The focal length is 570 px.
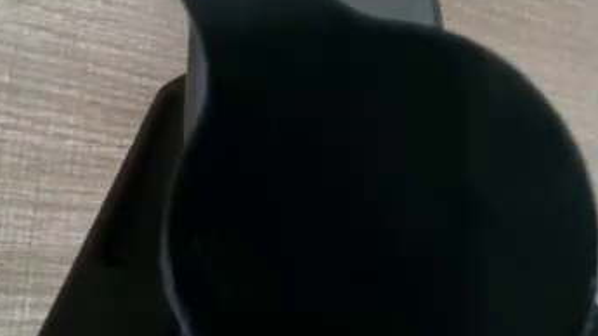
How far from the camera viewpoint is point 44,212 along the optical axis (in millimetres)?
145

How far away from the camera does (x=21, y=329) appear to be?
0.477ft

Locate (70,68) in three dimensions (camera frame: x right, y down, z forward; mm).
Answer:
(-63, -27, 146)

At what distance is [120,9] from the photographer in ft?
0.497

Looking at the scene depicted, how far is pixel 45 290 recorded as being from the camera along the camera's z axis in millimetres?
147

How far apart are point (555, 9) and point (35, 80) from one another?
19.9 cm

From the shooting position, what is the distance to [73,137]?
0.147m

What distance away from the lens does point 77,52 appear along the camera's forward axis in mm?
147

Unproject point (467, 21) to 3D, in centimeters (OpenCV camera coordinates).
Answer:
(6.1, -5.4, 21.1)

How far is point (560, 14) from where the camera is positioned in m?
0.235

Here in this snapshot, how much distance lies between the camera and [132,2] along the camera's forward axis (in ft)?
0.502

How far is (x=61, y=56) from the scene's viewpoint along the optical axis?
0.145 m

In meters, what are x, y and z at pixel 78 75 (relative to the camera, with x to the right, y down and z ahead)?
(-0.060, -0.025, 0.147)
